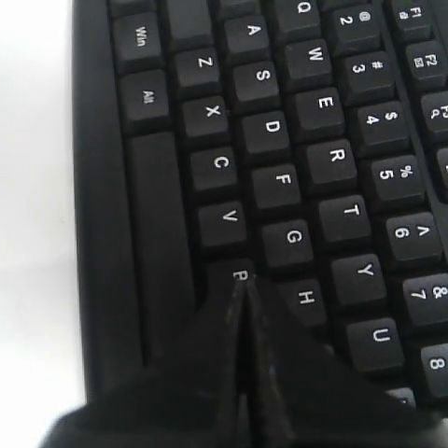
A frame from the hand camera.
1. The gripper should point straight at the keyboard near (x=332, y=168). How far must it move in each in-plane direction?
1.1 inches right, 1.3 inches up.
2. Tell me whether the jaws would still fall short of the keyboard once pushed 4 inches along their axis. Answer yes or no.
No.
